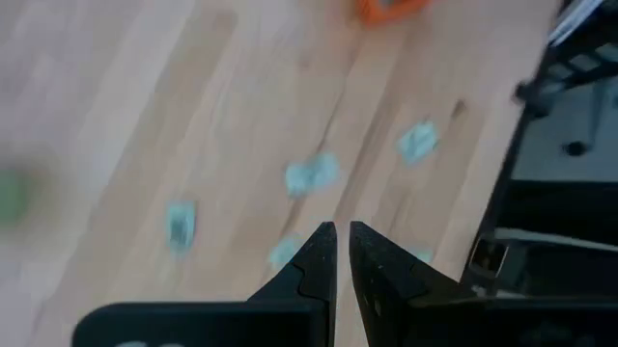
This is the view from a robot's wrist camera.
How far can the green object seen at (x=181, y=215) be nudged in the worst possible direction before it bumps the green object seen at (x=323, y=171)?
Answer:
4.0 in.
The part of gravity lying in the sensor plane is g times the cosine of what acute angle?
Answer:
79 degrees.
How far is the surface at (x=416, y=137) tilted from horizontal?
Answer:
0 degrees.
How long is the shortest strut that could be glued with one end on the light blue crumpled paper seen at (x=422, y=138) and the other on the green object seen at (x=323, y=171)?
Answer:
3.1 in.
